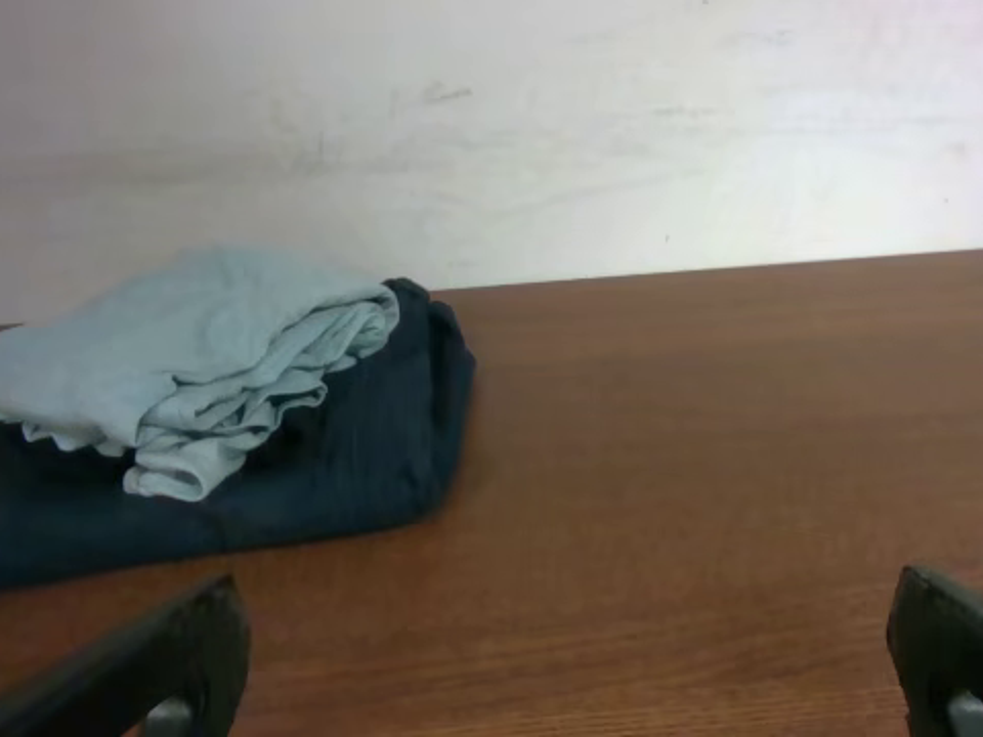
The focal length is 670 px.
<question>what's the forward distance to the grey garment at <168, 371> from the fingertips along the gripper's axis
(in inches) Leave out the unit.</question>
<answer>8.6</answer>
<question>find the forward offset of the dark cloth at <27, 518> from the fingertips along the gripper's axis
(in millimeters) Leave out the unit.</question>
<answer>178</answer>
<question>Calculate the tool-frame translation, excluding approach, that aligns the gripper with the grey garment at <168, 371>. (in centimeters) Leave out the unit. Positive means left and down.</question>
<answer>[+19.7, +7.0]</answer>
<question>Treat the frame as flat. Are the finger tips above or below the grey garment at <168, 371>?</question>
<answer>below</answer>
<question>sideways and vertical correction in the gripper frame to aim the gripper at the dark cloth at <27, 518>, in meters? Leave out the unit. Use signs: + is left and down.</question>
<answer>[+0.259, +0.129]</answer>
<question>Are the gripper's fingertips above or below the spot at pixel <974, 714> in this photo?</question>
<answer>above</answer>
